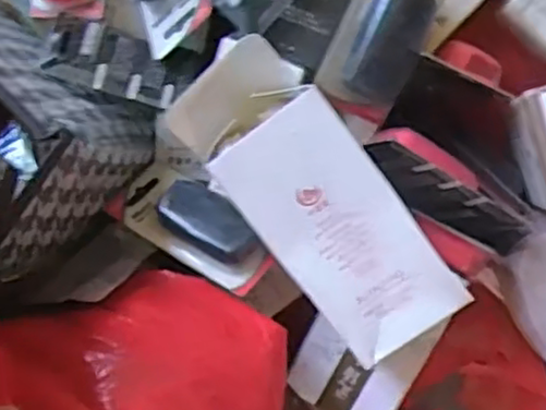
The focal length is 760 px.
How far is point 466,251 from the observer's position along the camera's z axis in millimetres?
463

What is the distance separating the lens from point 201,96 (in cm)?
42.1

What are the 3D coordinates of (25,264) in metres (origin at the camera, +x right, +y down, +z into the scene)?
(-0.142, 0.034, 0.434)

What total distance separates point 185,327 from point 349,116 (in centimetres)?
15.9

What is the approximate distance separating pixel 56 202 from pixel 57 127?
0.049 meters

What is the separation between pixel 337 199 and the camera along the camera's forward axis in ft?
1.354

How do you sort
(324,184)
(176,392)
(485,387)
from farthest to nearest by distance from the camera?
(485,387)
(324,184)
(176,392)

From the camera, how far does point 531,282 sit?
480 mm

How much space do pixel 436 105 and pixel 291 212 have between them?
0.125 metres

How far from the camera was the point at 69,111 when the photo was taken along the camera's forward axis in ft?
1.398

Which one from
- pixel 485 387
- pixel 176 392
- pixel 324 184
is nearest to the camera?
pixel 176 392

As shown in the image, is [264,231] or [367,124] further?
[367,124]

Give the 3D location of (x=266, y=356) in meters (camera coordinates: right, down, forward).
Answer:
(-0.004, 0.084, 0.425)

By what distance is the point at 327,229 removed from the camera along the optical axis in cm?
41.7

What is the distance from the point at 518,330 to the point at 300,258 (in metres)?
0.182

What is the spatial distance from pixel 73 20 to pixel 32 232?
0.459 ft

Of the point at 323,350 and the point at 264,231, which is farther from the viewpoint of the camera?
the point at 323,350

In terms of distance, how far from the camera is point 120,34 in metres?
0.487

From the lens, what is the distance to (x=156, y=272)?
459 millimetres

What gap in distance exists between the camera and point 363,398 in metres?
0.480

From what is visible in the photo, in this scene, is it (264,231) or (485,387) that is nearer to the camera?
(264,231)

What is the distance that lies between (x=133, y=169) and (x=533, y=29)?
262mm

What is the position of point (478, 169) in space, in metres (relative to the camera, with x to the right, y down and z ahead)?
(0.126, -0.022, 0.471)
